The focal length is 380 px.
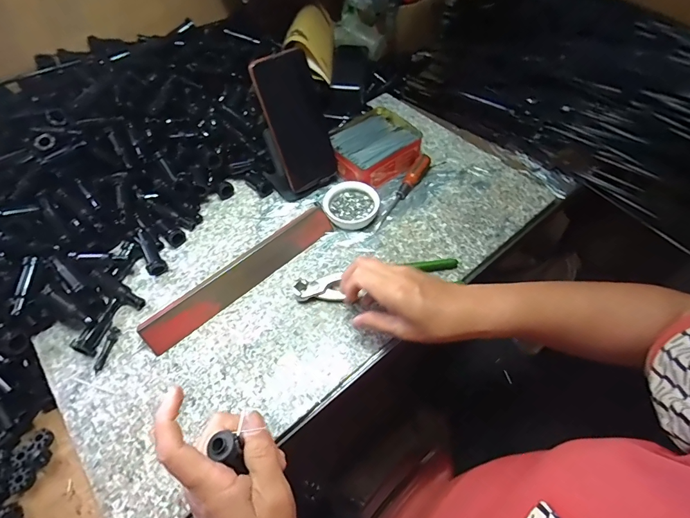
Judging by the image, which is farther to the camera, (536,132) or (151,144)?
(536,132)

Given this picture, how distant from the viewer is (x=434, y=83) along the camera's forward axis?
76.0 cm

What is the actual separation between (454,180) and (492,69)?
0.862 feet

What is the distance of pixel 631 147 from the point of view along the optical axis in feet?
1.83

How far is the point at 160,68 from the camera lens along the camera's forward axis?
0.58m

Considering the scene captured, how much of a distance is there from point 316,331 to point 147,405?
189 mm

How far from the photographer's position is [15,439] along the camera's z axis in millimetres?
397

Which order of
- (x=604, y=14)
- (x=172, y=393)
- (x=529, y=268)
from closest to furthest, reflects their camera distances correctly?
(x=172, y=393) → (x=604, y=14) → (x=529, y=268)

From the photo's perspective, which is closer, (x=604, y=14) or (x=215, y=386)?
(x=215, y=386)

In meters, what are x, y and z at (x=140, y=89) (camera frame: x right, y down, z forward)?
(-0.301, -0.249, 0.562)

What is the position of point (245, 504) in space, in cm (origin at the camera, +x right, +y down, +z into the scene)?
(-6.2, 15.3, 23.8)

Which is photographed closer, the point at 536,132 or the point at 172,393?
the point at 172,393

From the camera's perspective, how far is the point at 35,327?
0.43 metres

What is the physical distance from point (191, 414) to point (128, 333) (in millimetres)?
131

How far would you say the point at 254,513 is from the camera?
9.36 inches

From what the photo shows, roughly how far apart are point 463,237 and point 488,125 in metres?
0.27

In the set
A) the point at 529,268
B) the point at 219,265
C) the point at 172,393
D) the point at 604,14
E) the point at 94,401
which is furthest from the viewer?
the point at 529,268

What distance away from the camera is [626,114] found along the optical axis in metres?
0.57

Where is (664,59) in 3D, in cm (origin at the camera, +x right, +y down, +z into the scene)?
(45.8, -28.6, 54.8)

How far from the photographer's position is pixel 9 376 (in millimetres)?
402

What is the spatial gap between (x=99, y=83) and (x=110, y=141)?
0.281 feet

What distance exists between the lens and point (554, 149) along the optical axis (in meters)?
0.61

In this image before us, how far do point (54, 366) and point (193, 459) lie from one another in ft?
0.96
